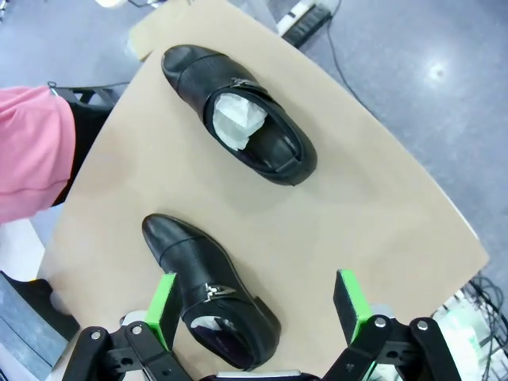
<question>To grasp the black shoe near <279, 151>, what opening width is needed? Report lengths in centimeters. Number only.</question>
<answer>7.8</answer>
